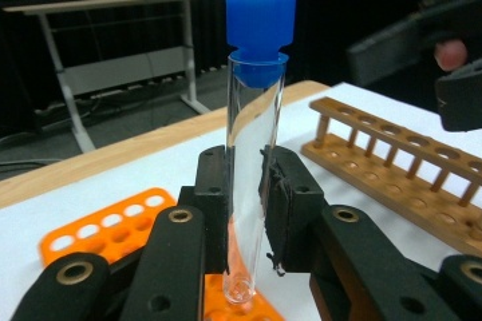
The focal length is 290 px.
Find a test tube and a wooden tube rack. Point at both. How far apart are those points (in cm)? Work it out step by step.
Test tube: pixel (255, 76), depth ≈ 6.3 cm
Wooden tube rack: pixel (463, 224), depth ≈ 30.8 cm
Difference across the image ≈ 26.8 cm
Depth difference = 30.8 − 6.3 = 24.5 cm
Straight-line distance = √(difference across the image² + depth difference²) = √(26.8² + 24.5²) = 36.3 cm
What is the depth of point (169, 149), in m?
0.458
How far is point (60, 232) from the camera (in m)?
0.262
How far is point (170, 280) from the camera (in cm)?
5.1
